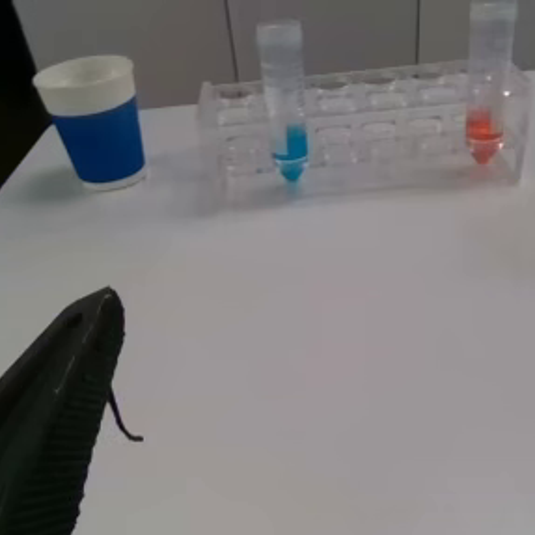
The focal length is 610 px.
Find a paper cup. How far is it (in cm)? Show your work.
Position in the image: (96, 142)
Opposite edges: (81, 57), (97, 189)
Size in pixels = √((97 - 81)² + (189 - 57)²) = 133 px
Physical size ≈ 10.7 cm
Depth = focal length · physical size / size in pixels = 610 · 10.7 / 133 = 49.1 cm
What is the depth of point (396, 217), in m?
0.436
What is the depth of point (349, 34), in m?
1.264
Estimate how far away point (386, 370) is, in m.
0.319
